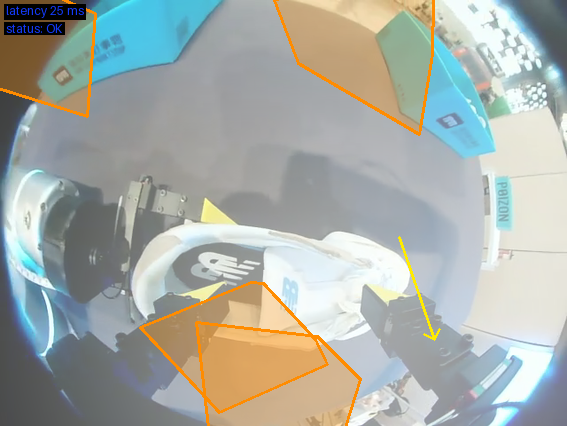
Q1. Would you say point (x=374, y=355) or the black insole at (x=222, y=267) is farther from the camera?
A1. point (x=374, y=355)

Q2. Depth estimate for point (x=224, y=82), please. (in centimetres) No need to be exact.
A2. 18

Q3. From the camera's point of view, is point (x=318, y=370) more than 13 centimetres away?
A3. Yes.

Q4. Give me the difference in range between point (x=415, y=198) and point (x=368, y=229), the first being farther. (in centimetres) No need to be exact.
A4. 4

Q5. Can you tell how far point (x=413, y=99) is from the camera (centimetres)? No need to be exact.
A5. 25

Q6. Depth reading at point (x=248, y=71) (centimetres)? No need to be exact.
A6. 19

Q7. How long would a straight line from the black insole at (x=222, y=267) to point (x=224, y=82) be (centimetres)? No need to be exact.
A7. 23

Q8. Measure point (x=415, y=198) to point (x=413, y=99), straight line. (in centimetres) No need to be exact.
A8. 19

